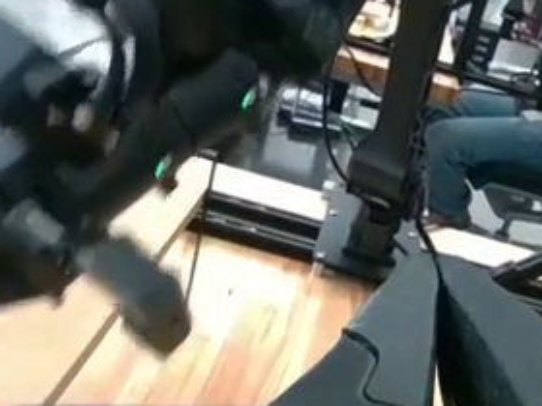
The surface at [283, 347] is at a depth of 610 millimetres.
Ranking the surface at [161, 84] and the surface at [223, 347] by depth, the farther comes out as the surface at [223, 347].
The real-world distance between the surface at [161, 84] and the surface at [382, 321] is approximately 251 millimetres.
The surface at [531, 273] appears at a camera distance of 682 millimetres.
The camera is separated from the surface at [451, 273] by 92 millimetres.
